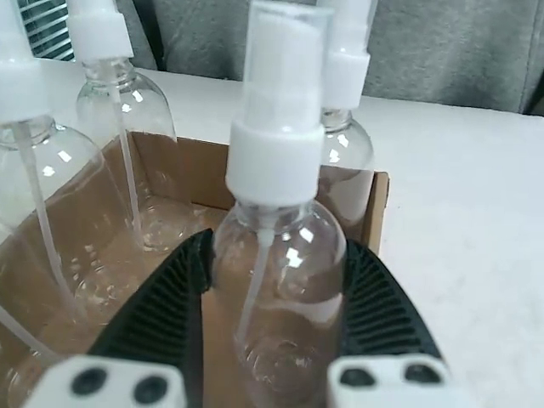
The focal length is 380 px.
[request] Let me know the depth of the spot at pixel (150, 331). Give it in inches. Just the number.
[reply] 3.5
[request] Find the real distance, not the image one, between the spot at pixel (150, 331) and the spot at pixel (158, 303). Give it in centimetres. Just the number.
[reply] 0.9
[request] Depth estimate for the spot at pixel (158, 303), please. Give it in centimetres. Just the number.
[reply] 9.8
